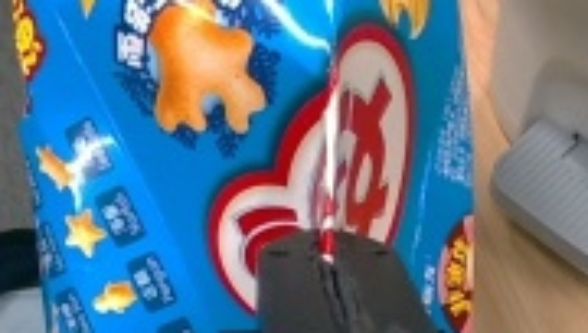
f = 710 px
Q: Which is closer: the spot at (543, 115), the spot at (240, 70)?
A: the spot at (240, 70)
Q: How far away from the viewer does the spot at (530, 279) sit? Measure in millimeters. Say it as you would aloud.
A: two hundred seventy-eight millimetres
Q: Out of the spot at (4, 53) and the blue snack bag near (223, 93), which one is the farther away?
A: the spot at (4, 53)
